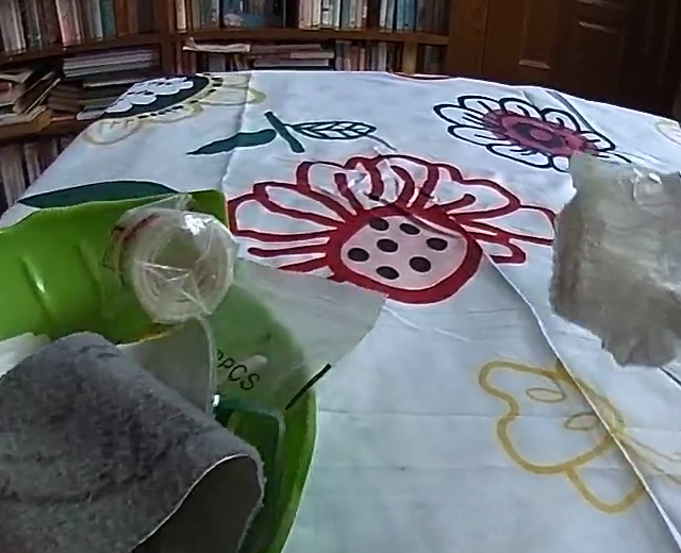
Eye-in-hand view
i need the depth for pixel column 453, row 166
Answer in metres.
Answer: 0.415 metres.
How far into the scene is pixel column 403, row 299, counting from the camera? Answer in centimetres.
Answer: 28.6 centimetres.
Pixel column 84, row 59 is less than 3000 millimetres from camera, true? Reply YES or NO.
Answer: YES.
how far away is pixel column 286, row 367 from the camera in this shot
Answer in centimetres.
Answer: 19.1 centimetres.
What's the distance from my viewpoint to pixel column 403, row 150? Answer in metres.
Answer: 0.433 metres.
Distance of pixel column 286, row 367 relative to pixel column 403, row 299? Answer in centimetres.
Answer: 10.6 centimetres.
